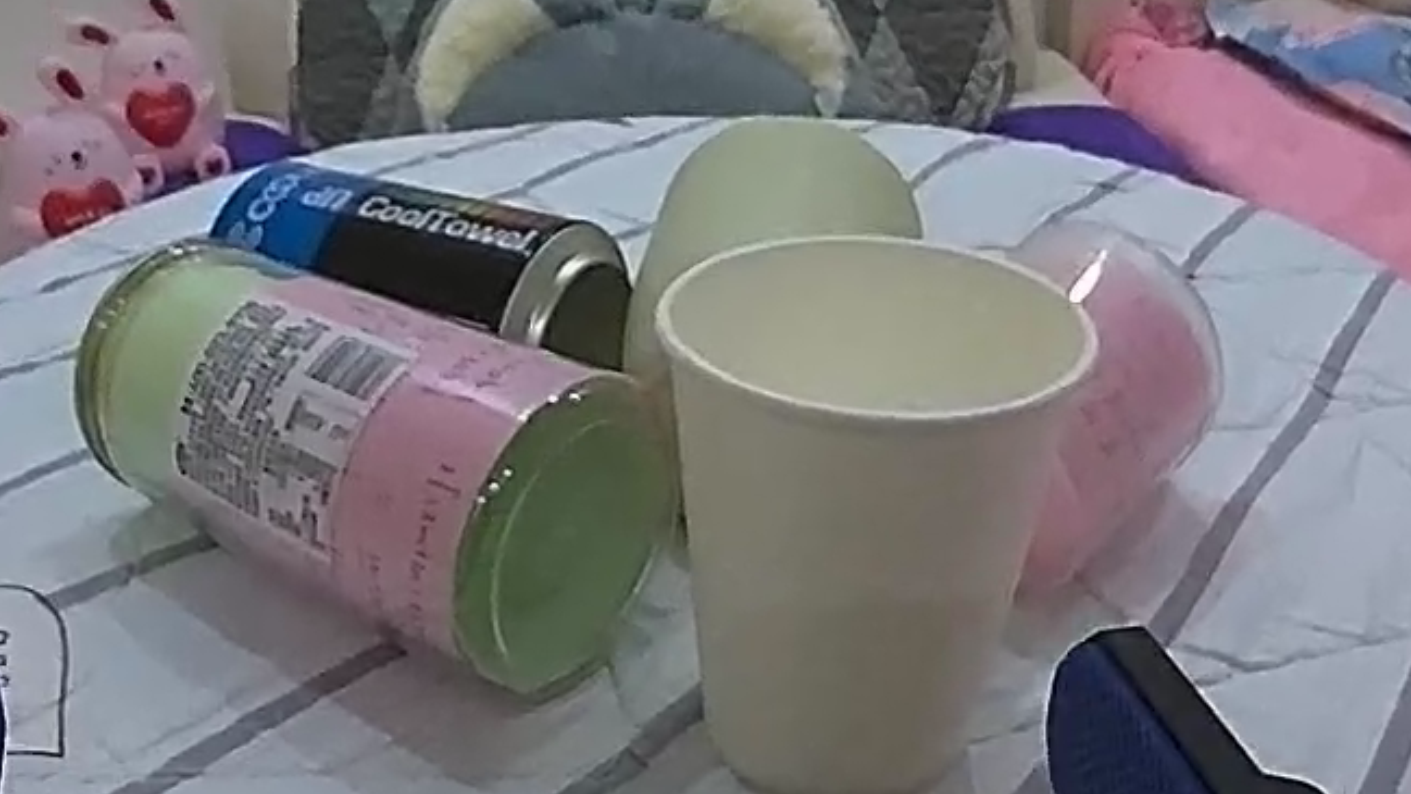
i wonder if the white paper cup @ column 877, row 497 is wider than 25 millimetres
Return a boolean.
true
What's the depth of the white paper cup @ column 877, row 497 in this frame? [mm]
188 millimetres
